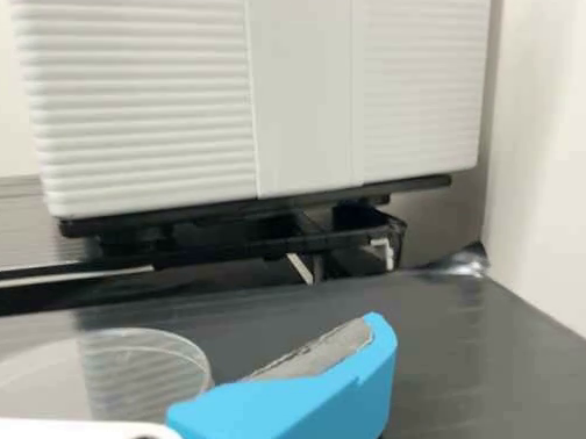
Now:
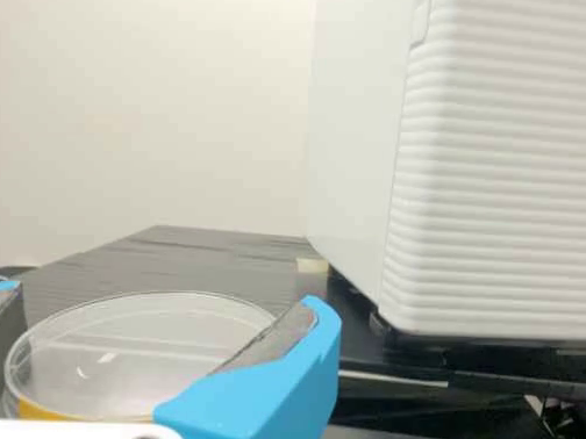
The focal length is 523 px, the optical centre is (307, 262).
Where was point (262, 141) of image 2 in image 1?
[3, 69]
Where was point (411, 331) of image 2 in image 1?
[67, 216]
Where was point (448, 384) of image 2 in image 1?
[153, 267]
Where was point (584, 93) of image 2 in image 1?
out of view
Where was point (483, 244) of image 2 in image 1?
[114, 118]
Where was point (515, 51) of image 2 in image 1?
out of view
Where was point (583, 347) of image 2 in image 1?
[253, 207]
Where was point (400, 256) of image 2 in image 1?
[36, 142]
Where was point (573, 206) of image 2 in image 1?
[195, 69]
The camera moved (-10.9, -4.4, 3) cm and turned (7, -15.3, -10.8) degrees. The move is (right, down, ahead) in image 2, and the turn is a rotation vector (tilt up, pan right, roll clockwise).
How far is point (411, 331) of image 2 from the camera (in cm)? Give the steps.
Match in image 1: (67, 216)
Lens distortion: small
Without the rotation = (67, 216) rotated by (-7, 15.3, 10.8) degrees = (227, 253)
Parallax in x = 227 - 411 = -184 px
Pixels from centre = 227 - 307 = -80 px
Depth = (focal length × move right - pixels from centre × move ahead) / parallax = (523 × (-10.9) - (-80) × 3) / (-184) = (-5700.7 - (-240)) / (-184) = -5460.7 / (-184) = 29.7 cm
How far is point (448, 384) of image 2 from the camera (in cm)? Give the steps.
Match in image 1: (153, 267)
Lens distortion: small
Without the rotation = (153, 267) rotated by (-7, 15.3, 10.8) degrees = (292, 315)
Parallax in x = 292 - 448 = -156 px
Pixels from centre = 292 - 307 = -15 px
Depth = (focal length × move right - pixels from centre × move ahead) / parallax = (523 × (-10.9) - (-15) × 3) / (-156) = (-5700.7 - (-45)) / (-156) = -5655.7 / (-156) = 36.3 cm
